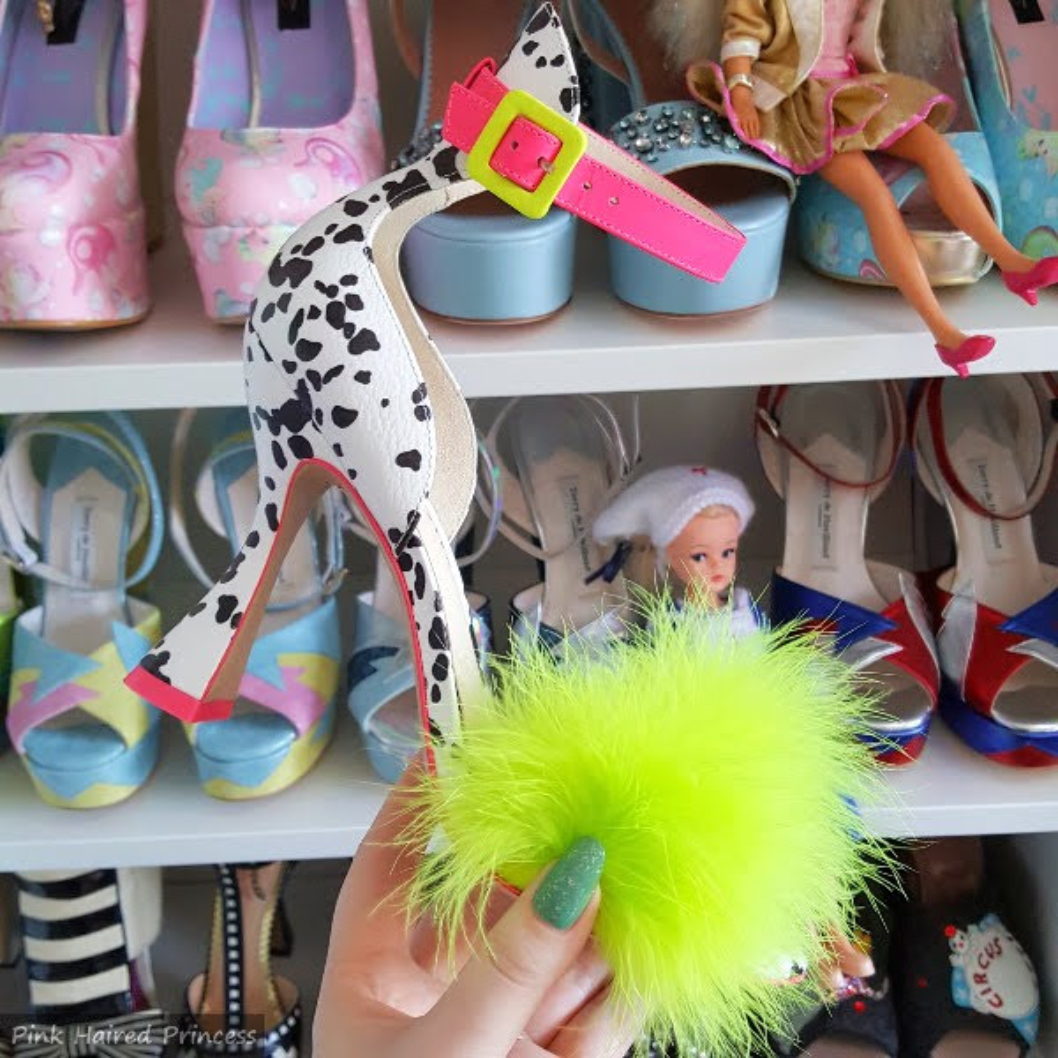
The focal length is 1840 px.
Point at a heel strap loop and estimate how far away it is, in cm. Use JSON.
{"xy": [581, 177], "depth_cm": 61.3}
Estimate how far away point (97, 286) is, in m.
0.783
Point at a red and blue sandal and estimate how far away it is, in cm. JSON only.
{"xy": [829, 545], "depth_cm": 94.4}
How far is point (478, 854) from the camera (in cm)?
57.9
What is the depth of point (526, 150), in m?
0.607
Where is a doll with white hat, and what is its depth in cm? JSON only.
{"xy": [690, 536], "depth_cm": 86.3}
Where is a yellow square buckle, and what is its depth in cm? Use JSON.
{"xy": [554, 170], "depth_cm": 60.6}
